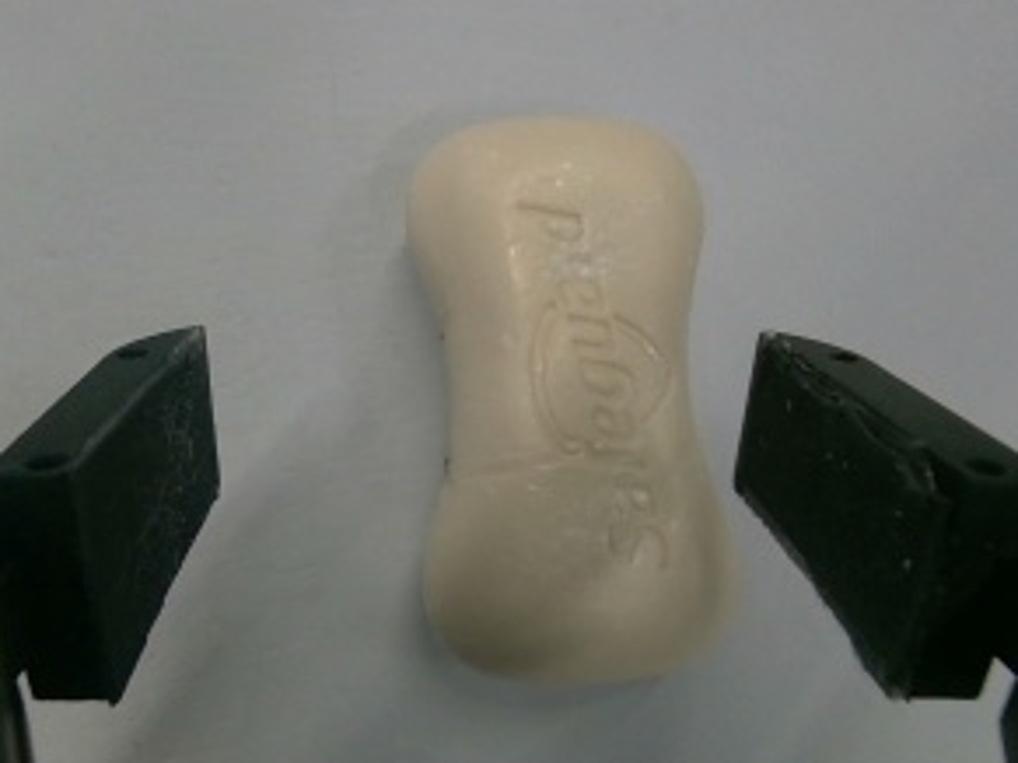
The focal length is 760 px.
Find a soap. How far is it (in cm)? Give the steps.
Location: (571, 397)
Edge pixels: (557, 116), (579, 682)
Size in the image = sqrt((579 - 557)**2 + (682 - 116)**2) = 566 px
Actual size ~ 9.3 cm
Depth = focal length * actual size / size in the image = 760 * 9.3 / 566 = 12.5 cm
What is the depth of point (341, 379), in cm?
14.5
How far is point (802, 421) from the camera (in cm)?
9.1
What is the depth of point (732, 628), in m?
0.144
